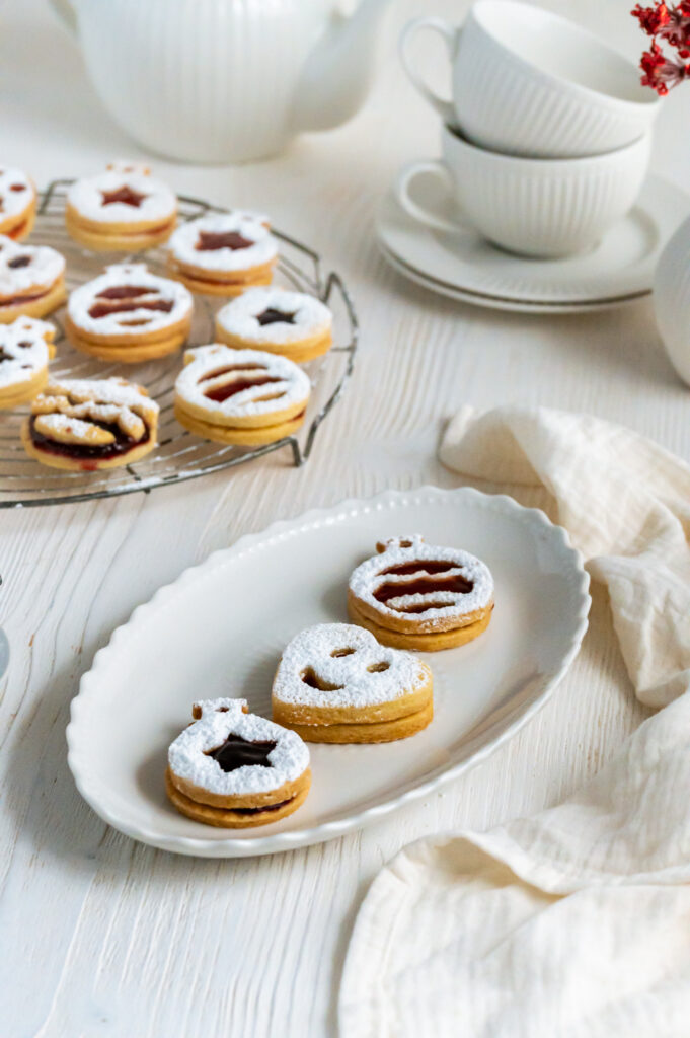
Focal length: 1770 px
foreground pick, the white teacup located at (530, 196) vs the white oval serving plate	the white oval serving plate
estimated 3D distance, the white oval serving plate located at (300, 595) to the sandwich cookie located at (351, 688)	8.5 cm
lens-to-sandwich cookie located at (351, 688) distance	62.1 cm
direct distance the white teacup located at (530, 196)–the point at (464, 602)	28.4 cm
